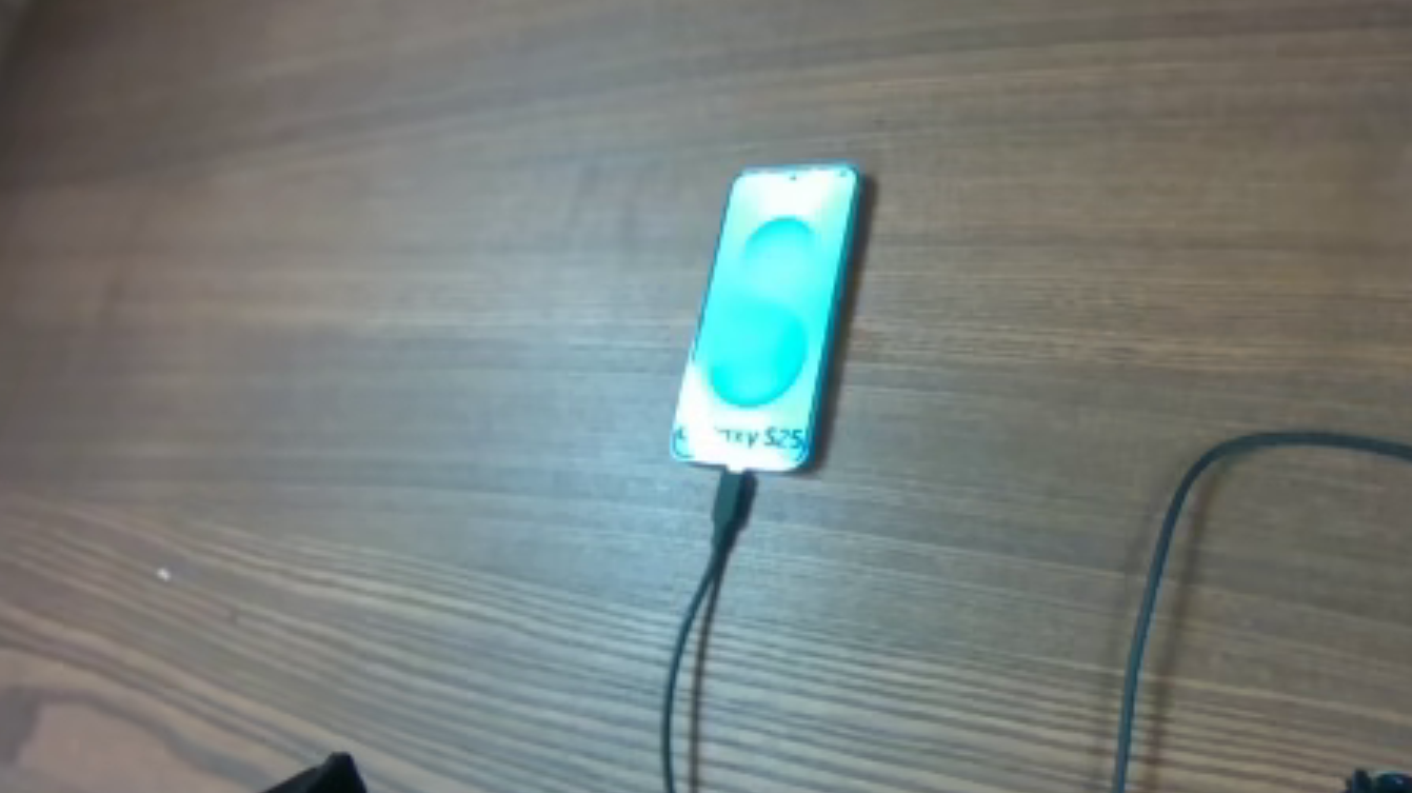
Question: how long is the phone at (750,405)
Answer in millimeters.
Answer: Maybe 147 millimeters.

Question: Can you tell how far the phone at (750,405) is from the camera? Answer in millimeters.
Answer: 455 millimeters, roughly.

